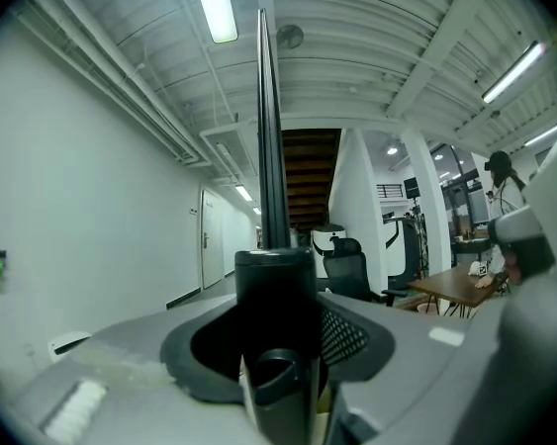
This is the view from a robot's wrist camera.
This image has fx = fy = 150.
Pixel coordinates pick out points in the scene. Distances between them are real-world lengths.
Pixel (151, 210) lies at a distance from pixel (339, 140) of about 2.81 m.
Comparing how far pixel (220, 162) and pixel (244, 190) are from the camera, the farther is pixel (244, 190).
The Euclidean distance from pixel (292, 211) to pixel (244, 190) measures 1.40 m.
Between pixel (292, 211) and pixel (235, 142), the one that comes first in depth is pixel (235, 142).
Looking through the camera, pixel (325, 142) is about 2.16 m away.
The actual distance between pixel (325, 142) and pixel (235, 142) is close to 1.46 m.
